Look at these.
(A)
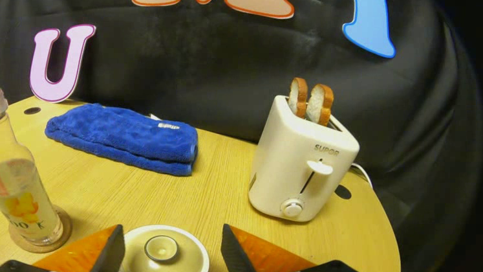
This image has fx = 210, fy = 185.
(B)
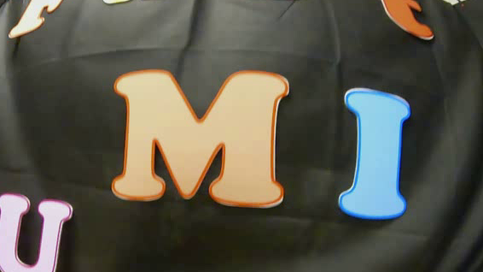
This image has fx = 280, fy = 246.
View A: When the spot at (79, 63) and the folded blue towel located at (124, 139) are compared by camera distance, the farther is the spot at (79, 63).
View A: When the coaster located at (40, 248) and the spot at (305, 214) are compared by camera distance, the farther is the spot at (305, 214).
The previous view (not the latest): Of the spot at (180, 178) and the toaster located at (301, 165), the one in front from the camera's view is the toaster located at (301, 165).
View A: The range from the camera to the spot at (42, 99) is 440 millimetres.
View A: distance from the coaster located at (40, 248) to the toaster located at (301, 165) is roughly 354 millimetres
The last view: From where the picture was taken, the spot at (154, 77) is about 605 millimetres away.
